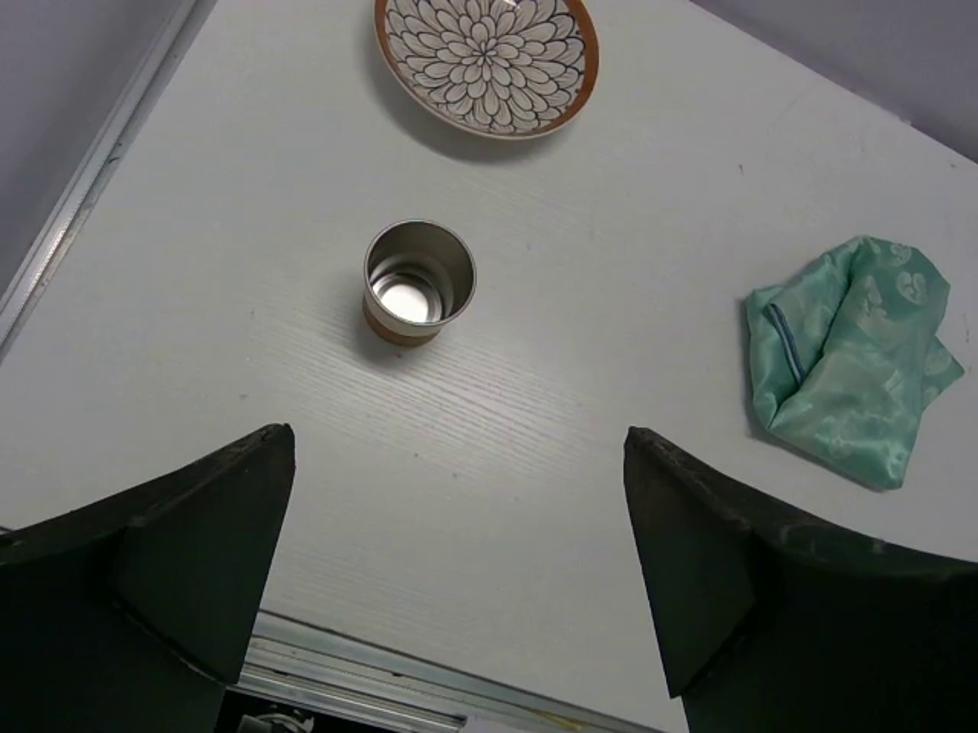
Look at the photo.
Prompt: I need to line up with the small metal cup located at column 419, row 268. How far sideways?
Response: Left: 1.7 in

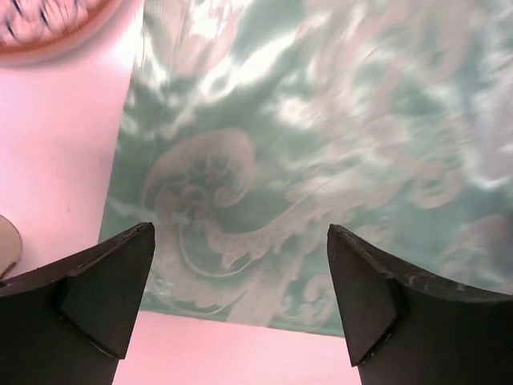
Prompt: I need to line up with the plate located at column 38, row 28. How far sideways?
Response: Left: 5.4 in

